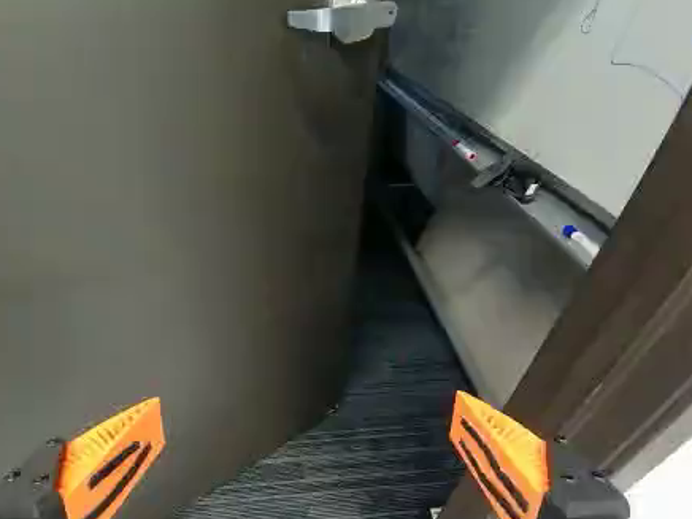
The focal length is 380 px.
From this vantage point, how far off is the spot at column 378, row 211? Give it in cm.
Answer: 225.2 cm
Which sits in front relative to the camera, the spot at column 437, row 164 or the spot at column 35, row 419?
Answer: The spot at column 35, row 419
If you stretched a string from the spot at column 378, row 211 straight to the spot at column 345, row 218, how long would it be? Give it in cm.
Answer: 148.7 cm
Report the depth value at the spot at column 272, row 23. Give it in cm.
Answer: 51.9 cm
